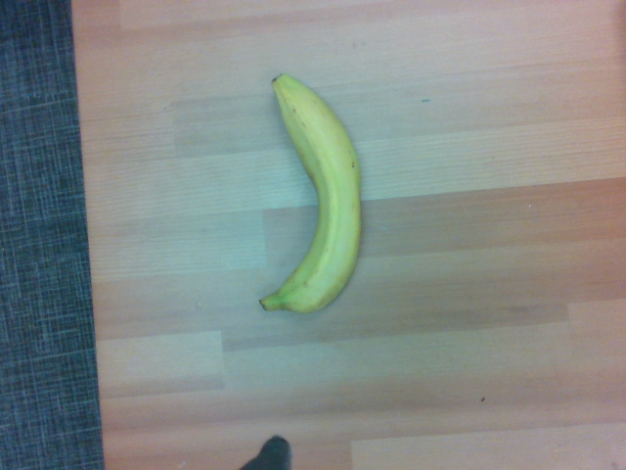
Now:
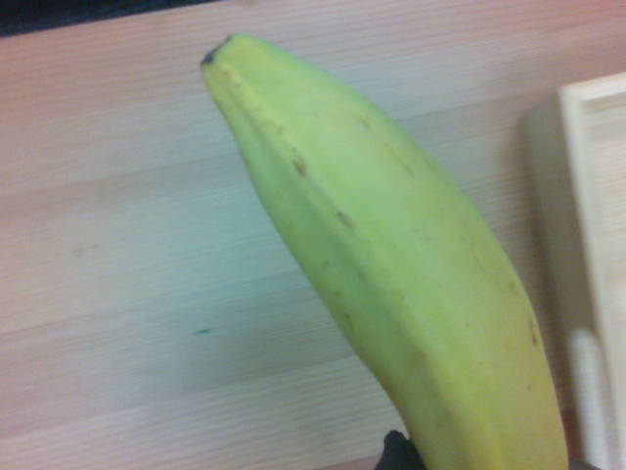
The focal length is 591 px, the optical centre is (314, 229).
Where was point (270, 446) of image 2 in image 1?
[461, 170]
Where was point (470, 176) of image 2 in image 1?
[603, 20]
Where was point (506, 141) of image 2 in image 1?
out of view
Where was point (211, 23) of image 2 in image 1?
out of view
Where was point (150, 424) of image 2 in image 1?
[394, 149]
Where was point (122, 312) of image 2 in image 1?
[384, 84]
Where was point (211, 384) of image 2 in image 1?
[430, 131]
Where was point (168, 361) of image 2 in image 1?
[407, 115]
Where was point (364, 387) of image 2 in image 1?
[521, 142]
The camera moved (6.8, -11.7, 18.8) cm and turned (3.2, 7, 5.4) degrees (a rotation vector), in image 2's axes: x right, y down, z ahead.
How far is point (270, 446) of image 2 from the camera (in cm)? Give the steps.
Match in image 1: (461, 170)
Lens distortion: small
Corrected for the turn = (461, 170) rotated by (-3.2, -7, -5.4) degrees = (381, 194)
Disparity in y = 194 − 446 = -252 px
Pixels from centre = 194 − 229 = -35 px
Depth = (focal length × move down − pixels from centre × move ahead) / disparity = (591 × (-11.7) − (-35) × 18.8) / (-252) = (-6914.7 − (-658)) / (-252) = -6256.7 / (-252) = 24.8 cm
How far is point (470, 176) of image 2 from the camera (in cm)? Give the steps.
Match in image 1: (603, 20)
Lens distortion: small
Corrected for the turn = (603, 20) rotated by (-3.2, -7, -5.4) degrees = (496, 44)
Disparity in y = 44 − 176 = -132 px
Pixels from centre = 44 − 229 = -185 px
Depth = (focal length × move down − pixels from centre × move ahead) / disparity = (591 × (-11.7) − (-185) × 18.8) / (-132) = (-6914.7 − (-3478)) / (-132) = -3436.7 / (-132) = 26.0 cm
